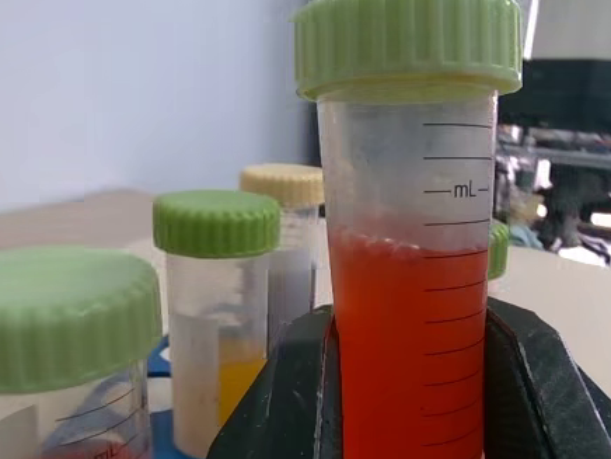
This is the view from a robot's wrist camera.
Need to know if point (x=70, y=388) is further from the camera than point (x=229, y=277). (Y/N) N.
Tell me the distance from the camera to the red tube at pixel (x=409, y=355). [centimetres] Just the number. 7.8
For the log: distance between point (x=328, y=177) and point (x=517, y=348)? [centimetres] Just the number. 3.8
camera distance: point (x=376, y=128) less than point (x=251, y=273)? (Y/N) Y.
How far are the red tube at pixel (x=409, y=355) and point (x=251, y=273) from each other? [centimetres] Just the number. 7.9
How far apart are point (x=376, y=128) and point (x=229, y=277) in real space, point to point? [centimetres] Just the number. 8.0
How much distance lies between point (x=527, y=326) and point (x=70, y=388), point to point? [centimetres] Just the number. 6.8
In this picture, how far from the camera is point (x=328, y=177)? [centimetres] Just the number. 8.7
